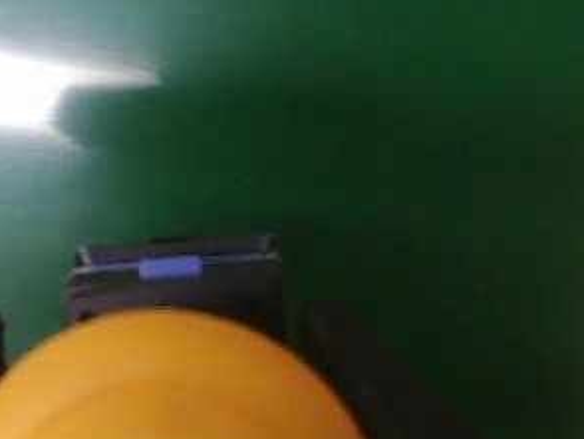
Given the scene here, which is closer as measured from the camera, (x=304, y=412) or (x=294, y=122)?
(x=304, y=412)

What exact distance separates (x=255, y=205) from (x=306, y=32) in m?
0.04

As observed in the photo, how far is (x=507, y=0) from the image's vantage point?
21.4cm

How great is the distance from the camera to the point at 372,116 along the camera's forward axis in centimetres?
21.3

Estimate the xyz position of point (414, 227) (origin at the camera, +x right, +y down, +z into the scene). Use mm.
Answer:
(26, 1, 217)

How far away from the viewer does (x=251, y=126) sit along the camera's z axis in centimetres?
21.0

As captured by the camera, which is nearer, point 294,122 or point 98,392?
point 98,392

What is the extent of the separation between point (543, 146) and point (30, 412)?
16.1cm

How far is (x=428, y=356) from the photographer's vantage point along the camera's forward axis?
0.22 m

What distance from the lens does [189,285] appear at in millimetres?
106

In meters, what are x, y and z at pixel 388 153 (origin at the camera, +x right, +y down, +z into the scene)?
(0.020, -0.014, 0.215)

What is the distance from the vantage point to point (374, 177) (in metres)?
0.21

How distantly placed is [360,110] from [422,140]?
1.5cm

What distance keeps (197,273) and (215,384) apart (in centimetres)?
2.7

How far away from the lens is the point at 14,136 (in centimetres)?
20.2

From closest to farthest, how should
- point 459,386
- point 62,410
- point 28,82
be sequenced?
point 62,410 < point 28,82 < point 459,386

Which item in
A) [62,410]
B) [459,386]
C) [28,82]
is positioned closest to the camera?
[62,410]

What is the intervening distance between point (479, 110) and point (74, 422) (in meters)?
0.15

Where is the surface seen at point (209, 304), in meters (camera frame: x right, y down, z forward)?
(-0.009, 0.009, 0.107)

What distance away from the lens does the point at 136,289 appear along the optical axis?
106 mm

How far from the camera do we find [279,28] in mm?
208

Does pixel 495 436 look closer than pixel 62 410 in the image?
No

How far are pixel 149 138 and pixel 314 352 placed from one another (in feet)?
0.36
